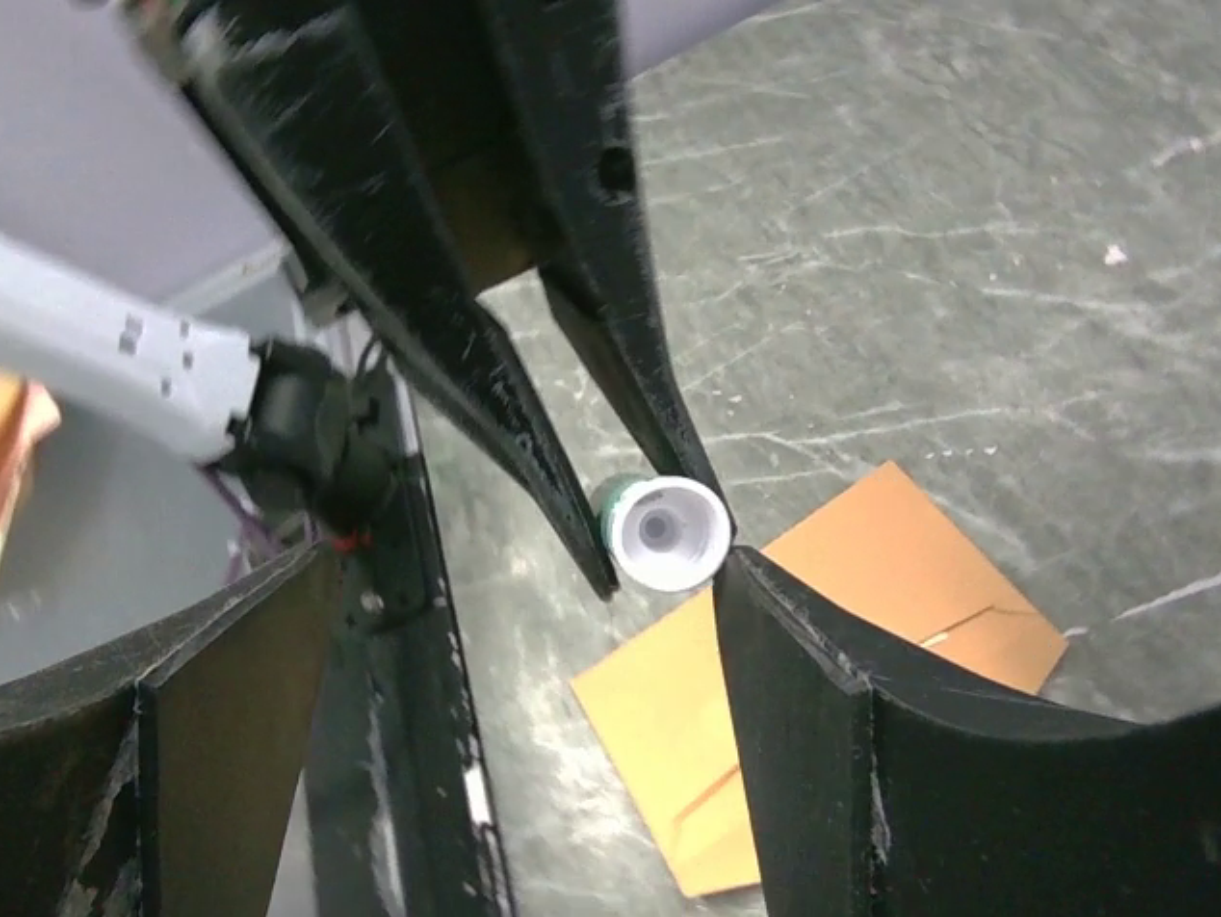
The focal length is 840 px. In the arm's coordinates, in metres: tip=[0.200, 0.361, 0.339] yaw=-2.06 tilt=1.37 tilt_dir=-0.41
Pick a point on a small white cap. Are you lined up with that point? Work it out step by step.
Small white cap: pixel (671, 519)
Where the gripper would land if it went straight down: (787, 781)
Error right in the image ≈ 0.027 m, after correcting for the viewing angle (in raw pixels, the point is left of the landing spot)
Error up in the image ≈ 0.005 m
Image right, in the arm's axes = (cos(yaw), sin(yaw)) = (cos(-2.06), sin(-2.06)) = (-0.470, -0.883)
Image up, in the arm's axes = (-sin(yaw), cos(yaw)) = (0.883, -0.470)
Move = error right × image right + error up × image up = 0.027 × (-0.470, -0.883) + 0.005 × (0.883, -0.470) = (-0.008, -0.026) m
New position = tip + move = (0.200, 0.361) + (-0.008, -0.026) = (0.192, 0.335) m
Length of the move = √((-0.008)² + (-0.026)²) = 0.027 m
Lined up (within 0.02 m)? 0.027 ≥ 0.02, so no
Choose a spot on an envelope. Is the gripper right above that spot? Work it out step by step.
Envelope: pixel (875, 550)
Where the gripper would land if it went straight down: (787, 781)
Error right in the image ≈ 0.060 m
Error up in the image ≈ 0.112 m
Image right, in the arm's axes = (cos(yaw), sin(yaw)) = (cos(-2.06), sin(-2.06)) = (-0.470, -0.883)
Image up, in the arm's axes = (-sin(yaw), cos(yaw)) = (0.883, -0.470)
Move = error right × image right + error up × image up = 0.060 × (-0.470, -0.883) + 0.112 × (0.883, -0.470) = (0.071, -0.106) m
New position = tip + move = (0.200, 0.361) + (0.071, -0.106) = (0.271, 0.255) m
Length of the move = √(0.071² + (-0.106)²) = 0.128 m
Lined up (within 0.02 m)? 0.128 ≥ 0.02, so no
